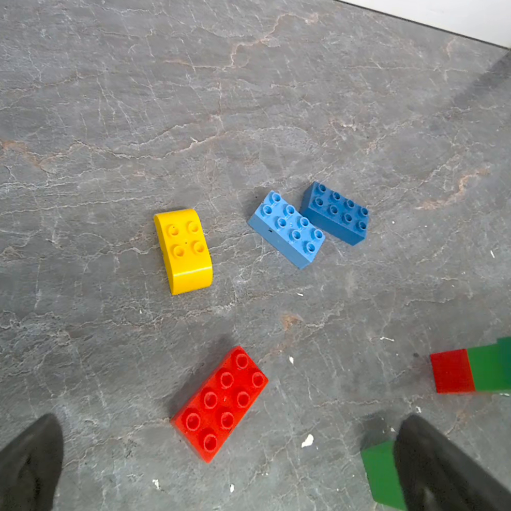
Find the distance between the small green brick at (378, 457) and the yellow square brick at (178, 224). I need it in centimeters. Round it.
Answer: 22 centimeters
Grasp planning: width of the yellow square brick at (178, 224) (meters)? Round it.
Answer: About 0.03 meters, judging by the image.
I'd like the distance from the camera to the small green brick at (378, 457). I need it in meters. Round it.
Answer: It's roughly 0.25 meters from the lens.
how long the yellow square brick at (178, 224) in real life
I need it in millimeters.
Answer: Around 59 millimeters, longest side.
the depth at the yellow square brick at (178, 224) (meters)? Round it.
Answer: Estimated at 0.27 meters.
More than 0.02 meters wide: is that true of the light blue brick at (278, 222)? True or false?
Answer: True
